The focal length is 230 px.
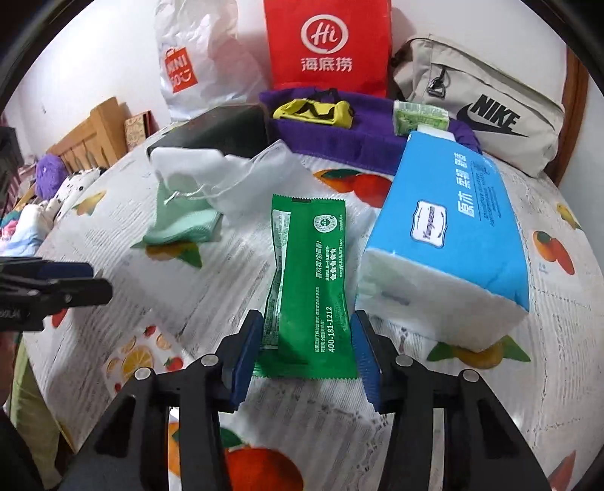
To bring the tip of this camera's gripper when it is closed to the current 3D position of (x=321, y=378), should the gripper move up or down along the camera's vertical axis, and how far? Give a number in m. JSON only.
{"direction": "down", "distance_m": 0.025}

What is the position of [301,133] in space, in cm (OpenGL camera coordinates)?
(-0.7, 13.8, -23.3)

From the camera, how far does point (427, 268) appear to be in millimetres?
82

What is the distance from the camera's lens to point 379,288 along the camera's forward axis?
0.345ft

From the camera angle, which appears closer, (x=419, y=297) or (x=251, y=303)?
(x=419, y=297)

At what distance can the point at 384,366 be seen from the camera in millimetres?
73

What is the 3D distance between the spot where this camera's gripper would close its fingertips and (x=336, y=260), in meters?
0.041

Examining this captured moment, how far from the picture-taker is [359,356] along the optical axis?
0.096m

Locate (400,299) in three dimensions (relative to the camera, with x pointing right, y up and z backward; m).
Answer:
(0.044, -0.020, -0.103)

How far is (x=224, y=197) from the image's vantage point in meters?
0.157

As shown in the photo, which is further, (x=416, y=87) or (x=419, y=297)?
(x=416, y=87)

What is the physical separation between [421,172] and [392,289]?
0.075 m

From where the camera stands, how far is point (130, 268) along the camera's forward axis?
157 millimetres

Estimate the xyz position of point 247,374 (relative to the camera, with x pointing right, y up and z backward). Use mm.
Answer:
(-23, -45, -79)

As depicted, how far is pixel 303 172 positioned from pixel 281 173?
2.2 centimetres

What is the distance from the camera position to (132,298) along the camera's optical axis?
138mm

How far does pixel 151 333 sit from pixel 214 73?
17.37 inches

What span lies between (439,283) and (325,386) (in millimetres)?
74

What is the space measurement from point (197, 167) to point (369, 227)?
0.444 ft

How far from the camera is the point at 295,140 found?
0.798 feet

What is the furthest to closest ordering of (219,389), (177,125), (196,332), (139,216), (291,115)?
(177,125) → (291,115) → (139,216) → (196,332) → (219,389)

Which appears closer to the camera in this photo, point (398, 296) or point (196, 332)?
point (398, 296)

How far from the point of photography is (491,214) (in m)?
0.095

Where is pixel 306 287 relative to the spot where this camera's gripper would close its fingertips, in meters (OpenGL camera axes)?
(-0.002, 0.019, -0.003)

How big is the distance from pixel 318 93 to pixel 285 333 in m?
0.353

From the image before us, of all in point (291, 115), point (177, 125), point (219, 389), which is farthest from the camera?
point (177, 125)

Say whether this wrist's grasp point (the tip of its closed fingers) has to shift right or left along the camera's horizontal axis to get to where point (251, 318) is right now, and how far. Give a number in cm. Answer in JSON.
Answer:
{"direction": "left", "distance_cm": 2.7}
